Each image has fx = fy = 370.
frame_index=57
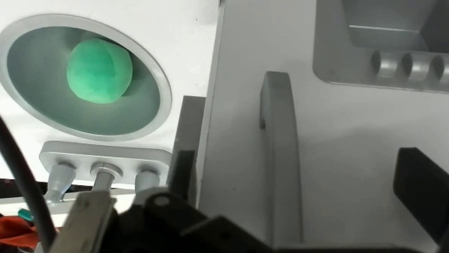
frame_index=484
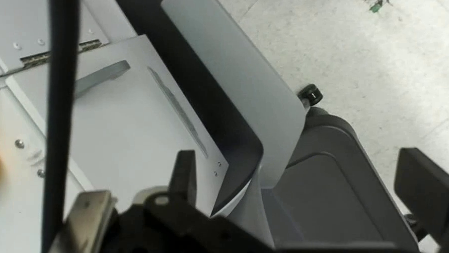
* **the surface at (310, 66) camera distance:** 1054 millimetres
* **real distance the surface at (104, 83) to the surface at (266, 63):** 179 millimetres
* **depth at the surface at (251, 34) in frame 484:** 1054 millimetres
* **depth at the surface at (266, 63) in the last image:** 411 millimetres
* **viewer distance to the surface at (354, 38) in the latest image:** 1007 millimetres
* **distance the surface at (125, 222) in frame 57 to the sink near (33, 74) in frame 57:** 306 millimetres
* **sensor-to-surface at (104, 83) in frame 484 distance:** 405 millimetres
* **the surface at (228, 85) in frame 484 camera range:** 425 millimetres
